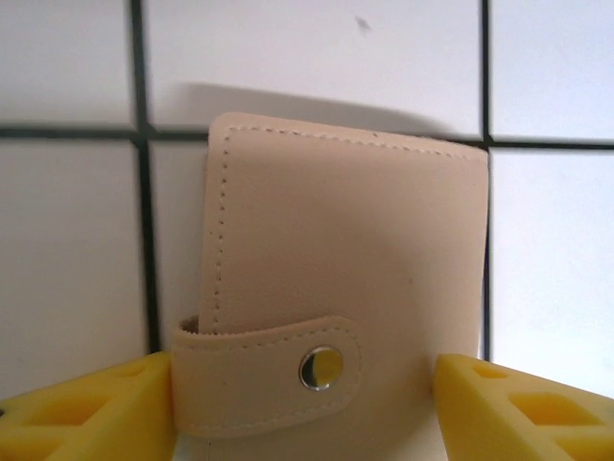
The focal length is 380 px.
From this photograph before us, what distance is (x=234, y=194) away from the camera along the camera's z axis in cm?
7.9

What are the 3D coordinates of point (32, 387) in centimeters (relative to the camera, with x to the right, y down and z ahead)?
(-6.1, 3.5, 8.4)

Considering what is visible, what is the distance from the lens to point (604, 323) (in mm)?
136

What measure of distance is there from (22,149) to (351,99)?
0.080 meters

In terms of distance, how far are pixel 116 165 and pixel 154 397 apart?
5.2 cm

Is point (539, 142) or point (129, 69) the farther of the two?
point (539, 142)

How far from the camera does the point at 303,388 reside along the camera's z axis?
82mm

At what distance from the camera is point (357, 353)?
87 millimetres

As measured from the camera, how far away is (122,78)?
8.7cm

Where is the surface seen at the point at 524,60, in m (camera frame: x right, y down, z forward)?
(0.070, -0.055, 0.120)

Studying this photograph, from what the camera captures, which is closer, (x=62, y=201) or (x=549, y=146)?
(x=62, y=201)

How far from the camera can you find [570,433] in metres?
0.058

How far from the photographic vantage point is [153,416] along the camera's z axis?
0.254 ft

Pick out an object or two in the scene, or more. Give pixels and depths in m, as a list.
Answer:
- metal snap (320, 368): 0.083 m
- card holder (345, 250): 0.086 m

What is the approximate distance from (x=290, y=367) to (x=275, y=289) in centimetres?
1.7

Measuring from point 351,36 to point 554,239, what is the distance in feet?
0.308

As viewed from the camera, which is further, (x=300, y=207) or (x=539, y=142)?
(x=539, y=142)

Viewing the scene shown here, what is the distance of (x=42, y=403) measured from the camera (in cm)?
6.7
